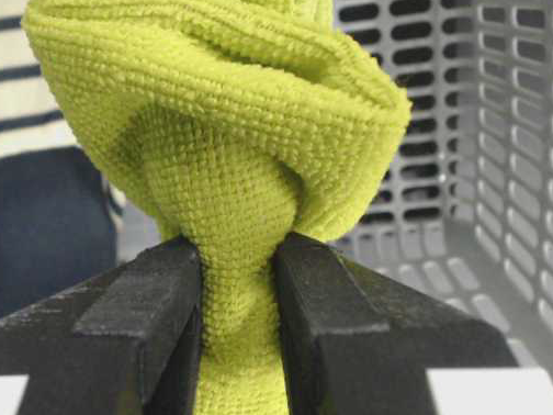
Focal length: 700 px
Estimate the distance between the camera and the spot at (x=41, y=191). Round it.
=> 29 cm
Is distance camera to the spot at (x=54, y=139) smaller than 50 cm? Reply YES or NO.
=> YES
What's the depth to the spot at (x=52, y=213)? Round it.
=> 29 cm
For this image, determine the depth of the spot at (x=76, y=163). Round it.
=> 29 cm
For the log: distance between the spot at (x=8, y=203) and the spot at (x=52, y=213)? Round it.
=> 2 cm
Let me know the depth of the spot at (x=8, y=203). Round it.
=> 29 cm
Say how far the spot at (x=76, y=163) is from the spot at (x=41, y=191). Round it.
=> 2 cm
